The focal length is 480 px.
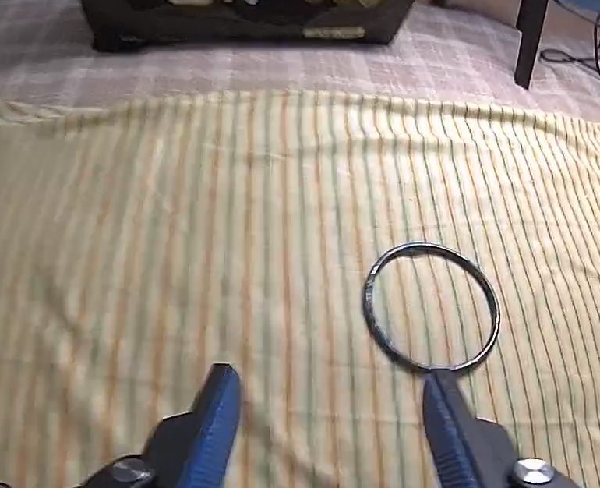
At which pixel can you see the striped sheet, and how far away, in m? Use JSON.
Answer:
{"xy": [90, 271], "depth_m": 0.206}

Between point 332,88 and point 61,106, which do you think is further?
point 332,88

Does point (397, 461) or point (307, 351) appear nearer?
point (397, 461)

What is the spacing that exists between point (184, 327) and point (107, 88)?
0.17 m

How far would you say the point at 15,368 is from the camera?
175 millimetres

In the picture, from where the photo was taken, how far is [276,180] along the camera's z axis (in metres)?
0.25

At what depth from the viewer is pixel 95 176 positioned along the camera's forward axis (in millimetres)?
235

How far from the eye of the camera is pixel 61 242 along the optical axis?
21.1cm

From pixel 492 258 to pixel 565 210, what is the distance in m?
0.08

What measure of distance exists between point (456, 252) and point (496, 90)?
0.560ft

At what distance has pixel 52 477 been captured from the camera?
154 millimetres

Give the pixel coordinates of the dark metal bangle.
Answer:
(431,308)

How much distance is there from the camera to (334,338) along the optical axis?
0.21 m

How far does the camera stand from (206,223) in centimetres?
23.1

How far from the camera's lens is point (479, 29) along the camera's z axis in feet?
1.32

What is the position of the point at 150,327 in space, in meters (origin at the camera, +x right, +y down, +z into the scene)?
(-0.064, 0.035, 0.197)

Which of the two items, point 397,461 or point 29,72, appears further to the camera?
point 29,72

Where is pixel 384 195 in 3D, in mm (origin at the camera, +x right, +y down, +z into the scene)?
(46, -27, 259)
